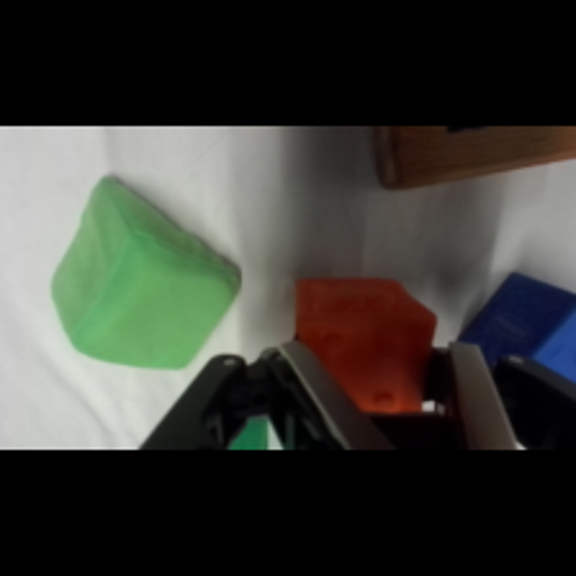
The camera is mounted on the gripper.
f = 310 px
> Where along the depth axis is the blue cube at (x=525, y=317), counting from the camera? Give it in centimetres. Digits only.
16.0
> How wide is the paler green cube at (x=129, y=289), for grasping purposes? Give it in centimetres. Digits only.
8.9
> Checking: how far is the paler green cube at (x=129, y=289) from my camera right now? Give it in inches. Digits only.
6.0
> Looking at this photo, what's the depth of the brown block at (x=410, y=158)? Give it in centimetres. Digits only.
13.8
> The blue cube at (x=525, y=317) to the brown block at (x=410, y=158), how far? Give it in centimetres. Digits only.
10.2
